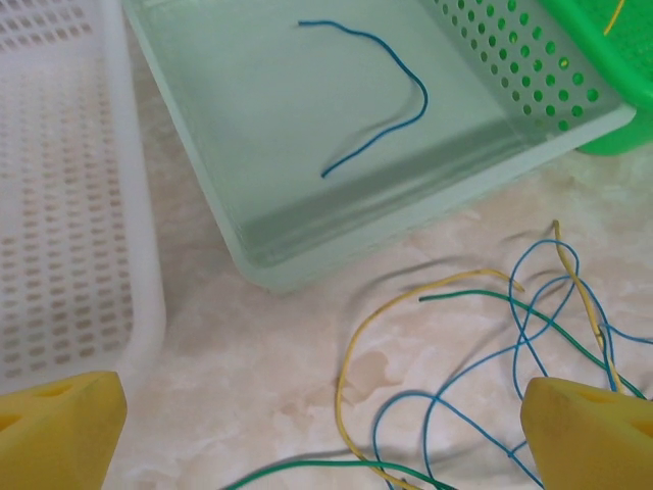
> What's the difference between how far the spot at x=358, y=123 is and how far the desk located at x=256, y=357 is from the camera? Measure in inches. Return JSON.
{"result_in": 2.4}
